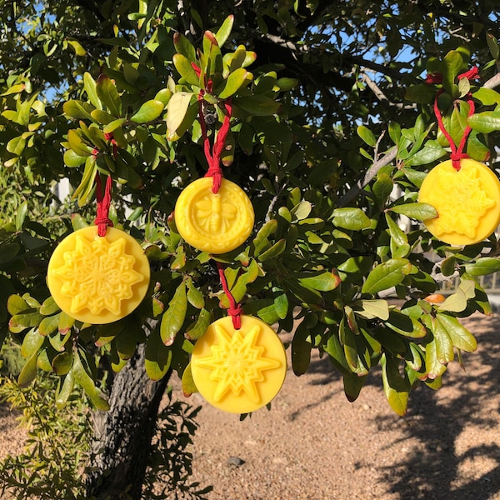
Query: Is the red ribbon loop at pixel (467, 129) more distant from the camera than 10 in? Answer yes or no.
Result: yes
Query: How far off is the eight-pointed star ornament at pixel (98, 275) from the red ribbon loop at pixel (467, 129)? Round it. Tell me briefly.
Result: Somewhere around 11 in.
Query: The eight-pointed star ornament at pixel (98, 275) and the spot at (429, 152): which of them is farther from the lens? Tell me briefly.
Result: The spot at (429, 152) is farther.
